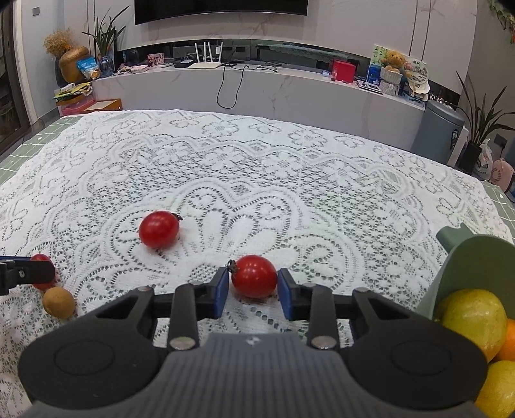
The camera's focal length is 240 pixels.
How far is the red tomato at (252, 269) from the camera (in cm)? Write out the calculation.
Actual size ≈ 3.0 cm
Edges: (249, 255), (258, 297)
Size in pixels = √((258 - 249)² + (297 - 255)²) = 43 px
Depth = focal length × actual size / size in pixels = 240 × 3.0 / 43 = 16.7 cm
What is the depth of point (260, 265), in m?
0.156
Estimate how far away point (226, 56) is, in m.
1.350
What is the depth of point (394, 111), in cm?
114.0
